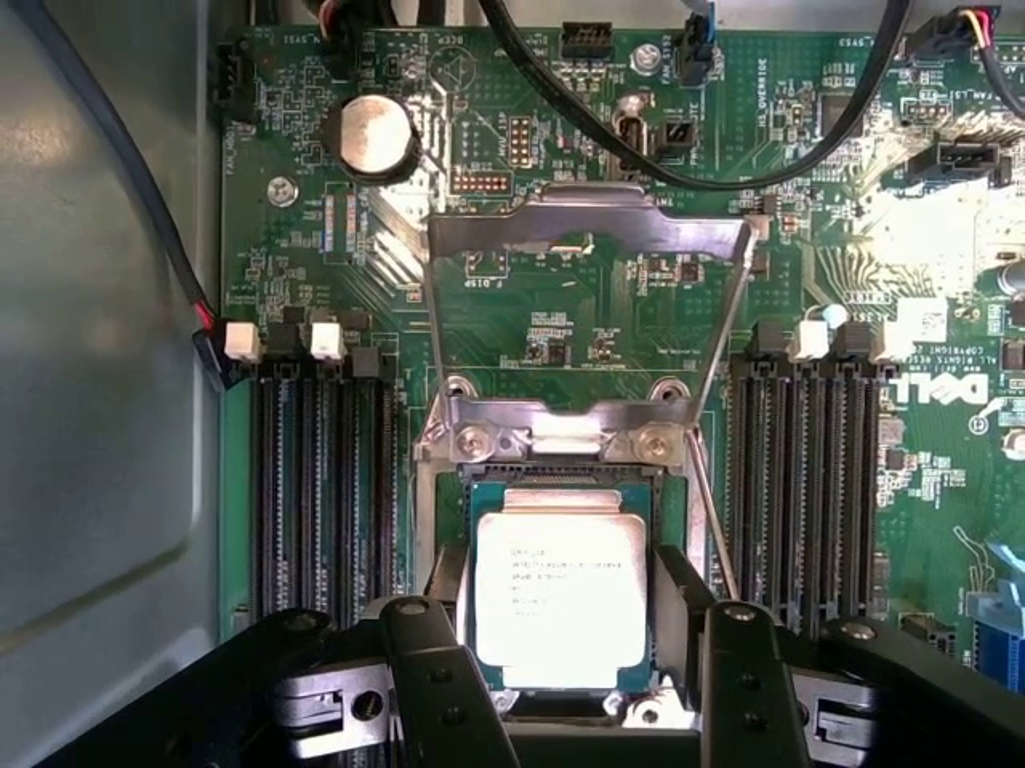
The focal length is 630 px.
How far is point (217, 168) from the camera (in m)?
0.164
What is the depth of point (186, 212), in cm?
15.3
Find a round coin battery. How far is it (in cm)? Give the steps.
Position in the image: (372, 135)
Opposite edges: (354, 97), (393, 185)
Size in pixels = √((393 − 354)² + (185 − 97)²) = 96 px
Actual size ≈ 2.3 cm
Distance = focal length × actual size ÷ size in pixels = 630 × 2.3 ÷ 96 = 15.1 cm
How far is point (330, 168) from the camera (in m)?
0.165
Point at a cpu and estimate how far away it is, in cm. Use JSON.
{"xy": [561, 597], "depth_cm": 13.8}
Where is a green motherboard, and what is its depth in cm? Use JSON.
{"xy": [529, 336], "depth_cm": 16.5}
